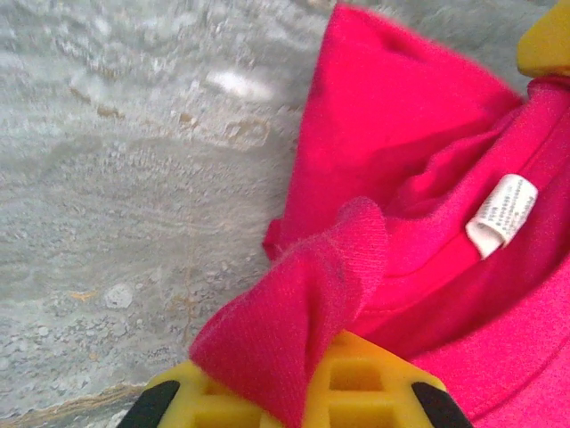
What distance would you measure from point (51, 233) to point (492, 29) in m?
0.28

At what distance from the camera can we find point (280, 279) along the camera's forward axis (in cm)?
6.2

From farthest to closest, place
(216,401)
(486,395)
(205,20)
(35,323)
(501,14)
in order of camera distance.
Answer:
(501,14) → (205,20) → (35,323) → (486,395) → (216,401)

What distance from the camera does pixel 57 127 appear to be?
0.15 metres

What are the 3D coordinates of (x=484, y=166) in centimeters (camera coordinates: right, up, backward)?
(6.9, 1.7, -12.2)

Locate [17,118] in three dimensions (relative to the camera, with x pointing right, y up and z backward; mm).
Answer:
(-117, 41, -148)

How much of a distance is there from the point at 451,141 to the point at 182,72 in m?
0.13

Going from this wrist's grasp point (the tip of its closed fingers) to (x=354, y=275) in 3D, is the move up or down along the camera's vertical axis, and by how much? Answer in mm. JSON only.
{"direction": "up", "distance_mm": 23}

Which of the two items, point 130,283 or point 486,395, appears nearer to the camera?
point 486,395

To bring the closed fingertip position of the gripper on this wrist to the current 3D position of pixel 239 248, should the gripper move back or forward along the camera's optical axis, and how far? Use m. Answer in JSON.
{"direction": "forward", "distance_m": 0.066}

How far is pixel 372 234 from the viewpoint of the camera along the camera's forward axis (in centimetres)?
7.5

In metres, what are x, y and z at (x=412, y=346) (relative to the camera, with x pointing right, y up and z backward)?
(0.035, -0.038, -0.099)

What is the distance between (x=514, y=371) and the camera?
9.8 centimetres

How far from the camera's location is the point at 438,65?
15.6cm

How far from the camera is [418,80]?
0.15 metres

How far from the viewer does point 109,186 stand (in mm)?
151

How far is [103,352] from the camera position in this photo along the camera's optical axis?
13.8cm

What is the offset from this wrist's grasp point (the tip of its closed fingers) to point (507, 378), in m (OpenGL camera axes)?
(0.060, -0.011, -0.005)

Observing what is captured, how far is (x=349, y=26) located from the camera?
0.511 ft

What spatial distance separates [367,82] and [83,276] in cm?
14.4

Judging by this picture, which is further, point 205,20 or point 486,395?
point 205,20

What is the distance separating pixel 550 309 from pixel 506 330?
1.6 cm

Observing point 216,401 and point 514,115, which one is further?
point 514,115

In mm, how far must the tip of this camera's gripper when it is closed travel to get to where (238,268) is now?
70

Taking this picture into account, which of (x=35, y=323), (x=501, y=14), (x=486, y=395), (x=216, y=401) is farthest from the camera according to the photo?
(x=501, y=14)

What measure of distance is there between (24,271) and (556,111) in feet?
0.73

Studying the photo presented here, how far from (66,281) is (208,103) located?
0.10 metres
